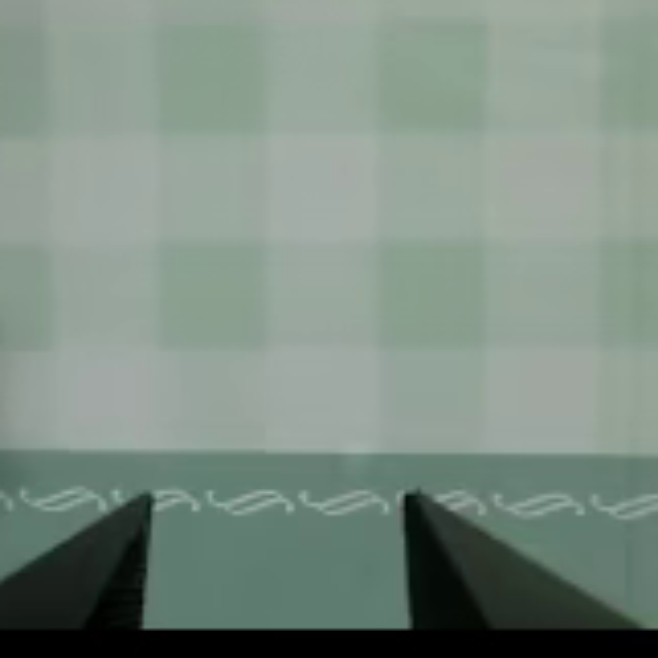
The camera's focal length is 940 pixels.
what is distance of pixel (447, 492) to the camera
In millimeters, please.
approximately 360 millimeters
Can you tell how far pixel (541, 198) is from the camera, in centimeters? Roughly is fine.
approximately 36 centimeters
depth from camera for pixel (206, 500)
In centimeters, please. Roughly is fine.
approximately 36 centimeters
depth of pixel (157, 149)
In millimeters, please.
approximately 351 millimeters
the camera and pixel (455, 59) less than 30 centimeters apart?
no
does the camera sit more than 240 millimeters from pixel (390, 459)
yes
